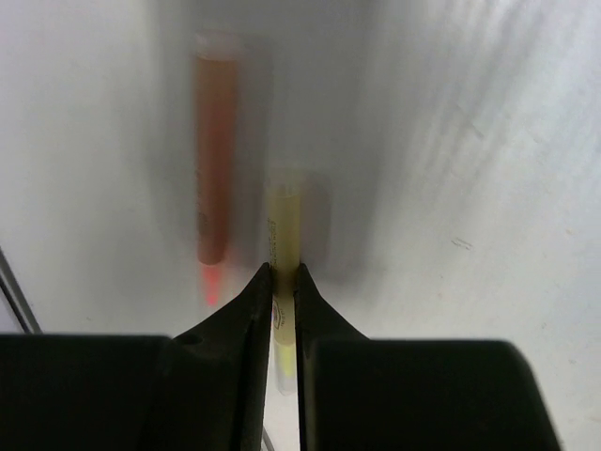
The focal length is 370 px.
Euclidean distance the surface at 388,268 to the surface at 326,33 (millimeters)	82
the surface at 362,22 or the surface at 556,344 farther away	surface at 556,344
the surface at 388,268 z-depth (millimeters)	137
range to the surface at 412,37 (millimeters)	92
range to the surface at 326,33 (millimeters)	95
